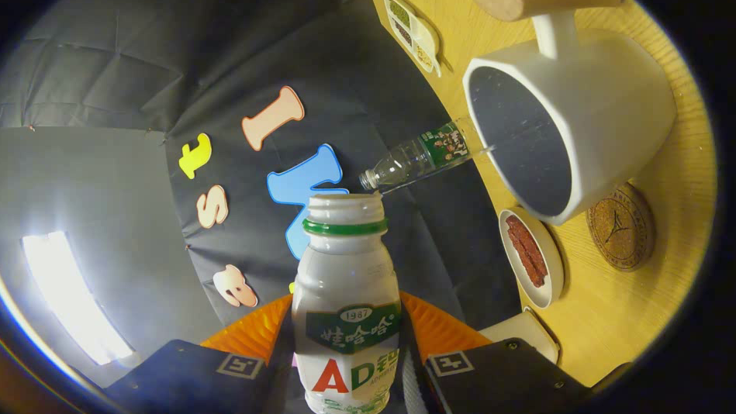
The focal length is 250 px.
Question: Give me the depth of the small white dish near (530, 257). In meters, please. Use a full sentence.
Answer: Along the camera's viewing axis, the small white dish near (530, 257) is 0.287 m out.

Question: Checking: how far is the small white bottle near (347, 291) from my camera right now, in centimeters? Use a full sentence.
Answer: The small white bottle near (347, 291) has a depth from the camera of 9.7 cm.

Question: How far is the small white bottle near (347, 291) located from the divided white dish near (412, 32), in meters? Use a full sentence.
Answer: The Euclidean distance from the small white bottle near (347, 291) to the divided white dish near (412, 32) measures 0.443 m.

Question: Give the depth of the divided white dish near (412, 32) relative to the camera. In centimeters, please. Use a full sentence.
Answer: Looking through the camera, the divided white dish near (412, 32) is about 32.3 cm away.

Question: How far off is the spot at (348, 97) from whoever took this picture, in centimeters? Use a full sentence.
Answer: The z-distance from the camera to the spot at (348, 97) is 75.1 cm.

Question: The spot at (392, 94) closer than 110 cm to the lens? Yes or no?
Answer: yes

